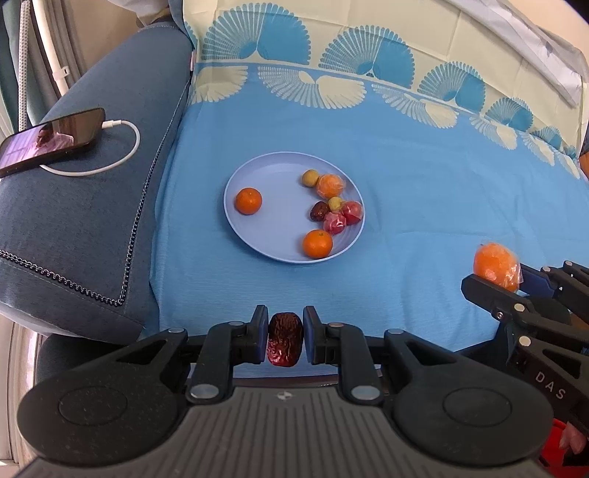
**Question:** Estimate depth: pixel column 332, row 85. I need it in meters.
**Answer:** About 0.600 m

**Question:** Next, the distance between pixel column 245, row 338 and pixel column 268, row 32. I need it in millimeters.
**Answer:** About 682 mm

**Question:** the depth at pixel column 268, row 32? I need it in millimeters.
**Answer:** About 508 mm

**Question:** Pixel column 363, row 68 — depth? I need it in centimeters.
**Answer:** About 59.6 cm

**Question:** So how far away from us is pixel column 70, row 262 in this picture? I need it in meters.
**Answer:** About 0.189 m

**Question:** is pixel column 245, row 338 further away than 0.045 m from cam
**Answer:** Yes

